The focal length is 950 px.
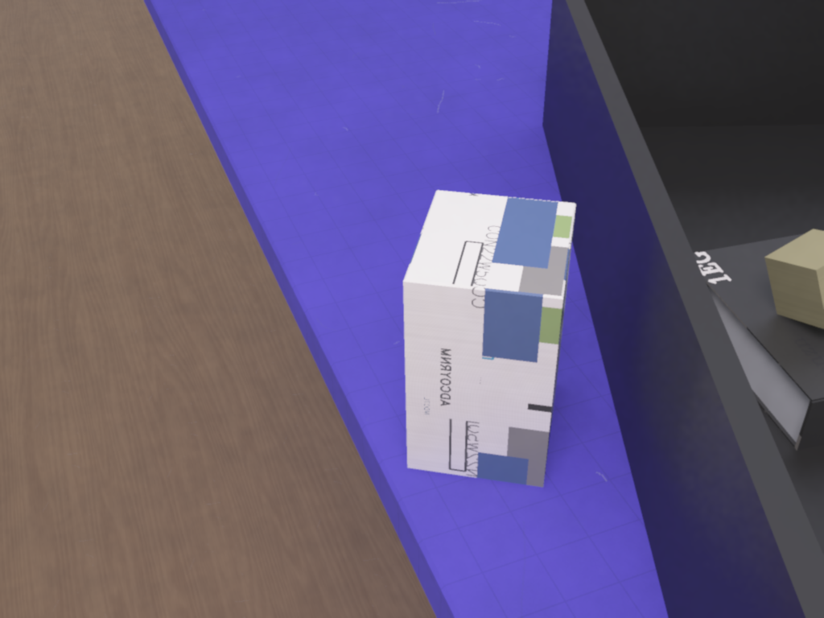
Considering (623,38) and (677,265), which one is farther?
(623,38)

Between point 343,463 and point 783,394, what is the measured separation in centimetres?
120.6

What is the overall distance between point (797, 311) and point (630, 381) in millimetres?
99

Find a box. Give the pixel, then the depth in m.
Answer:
[485, 335], 0.398 m

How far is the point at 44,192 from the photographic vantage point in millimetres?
2349

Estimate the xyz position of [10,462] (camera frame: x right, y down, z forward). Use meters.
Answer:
(-0.688, 0.263, 1.625)

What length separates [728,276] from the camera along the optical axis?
1.704 feet

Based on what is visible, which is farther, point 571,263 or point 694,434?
point 571,263

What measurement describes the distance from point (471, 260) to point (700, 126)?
1.329 ft

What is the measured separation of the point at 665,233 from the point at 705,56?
0.35m

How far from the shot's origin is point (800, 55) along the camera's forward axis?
698 millimetres

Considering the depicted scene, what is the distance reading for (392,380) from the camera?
508 millimetres

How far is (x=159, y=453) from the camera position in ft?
5.37

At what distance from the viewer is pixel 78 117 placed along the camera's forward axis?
2.68 meters

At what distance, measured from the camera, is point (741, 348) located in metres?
0.50

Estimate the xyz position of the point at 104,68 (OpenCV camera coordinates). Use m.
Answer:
(-0.958, -0.747, 2.949)

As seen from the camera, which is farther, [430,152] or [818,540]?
[430,152]

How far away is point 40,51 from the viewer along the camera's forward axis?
306.3cm
